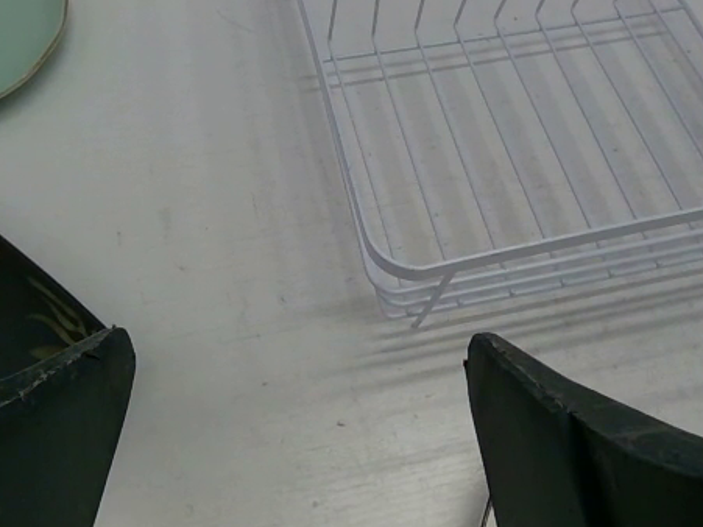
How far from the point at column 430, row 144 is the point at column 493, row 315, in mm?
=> About 128 millimeters
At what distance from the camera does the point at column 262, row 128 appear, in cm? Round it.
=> About 42 centimeters
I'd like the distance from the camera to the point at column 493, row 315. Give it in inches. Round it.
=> About 14 inches
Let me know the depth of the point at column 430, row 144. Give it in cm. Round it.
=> About 42 centimeters
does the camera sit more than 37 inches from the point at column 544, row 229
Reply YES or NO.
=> NO
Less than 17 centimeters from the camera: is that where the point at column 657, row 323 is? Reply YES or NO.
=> NO
